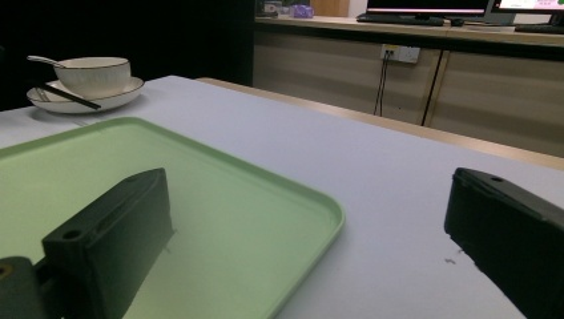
Find the real distance, not the image one, between the bowl at (x=93, y=73) and pixel (x=558, y=99). Measure in inches. -> About 59.3 in.
Find the real distance, not the image one, between pixel (x=519, y=225) and pixel (x=488, y=223). Measure in inches. -> About 0.3 in.
Find the real distance, not the image one, between pixel (x=405, y=223) and pixel (x=407, y=91). Measure in inches. -> About 52.3 in.
Find the real distance, not the image one, between pixel (x=322, y=79) and pixel (x=330, y=35). Measure in inches. -> About 9.6 in.
